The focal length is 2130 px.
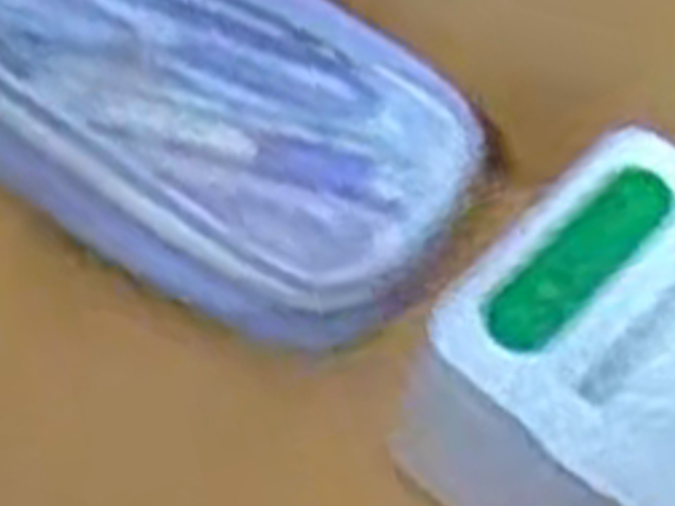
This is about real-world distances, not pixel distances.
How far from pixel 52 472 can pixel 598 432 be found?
21.2cm

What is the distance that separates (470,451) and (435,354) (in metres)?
0.035

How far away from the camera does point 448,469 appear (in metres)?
0.649

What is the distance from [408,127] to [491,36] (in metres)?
0.040

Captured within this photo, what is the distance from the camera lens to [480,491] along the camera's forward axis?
2.114ft

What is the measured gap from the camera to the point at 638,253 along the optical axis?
2.074 ft

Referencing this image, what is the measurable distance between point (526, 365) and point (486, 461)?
38 mm

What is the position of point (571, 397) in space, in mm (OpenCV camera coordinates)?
(66, 41, 611)

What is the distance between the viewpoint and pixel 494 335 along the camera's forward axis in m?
0.615

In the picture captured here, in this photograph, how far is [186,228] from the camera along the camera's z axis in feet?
2.230

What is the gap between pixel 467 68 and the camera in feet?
2.325

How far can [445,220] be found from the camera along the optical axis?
2.298ft

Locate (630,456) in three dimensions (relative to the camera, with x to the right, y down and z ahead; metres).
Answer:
(0.083, 0.058, 0.607)

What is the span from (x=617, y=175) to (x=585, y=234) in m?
0.022

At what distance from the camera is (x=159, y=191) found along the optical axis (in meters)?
0.681

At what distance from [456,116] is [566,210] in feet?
0.288

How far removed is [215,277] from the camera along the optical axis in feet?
2.207

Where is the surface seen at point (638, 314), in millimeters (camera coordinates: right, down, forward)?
(87, 18, 623)
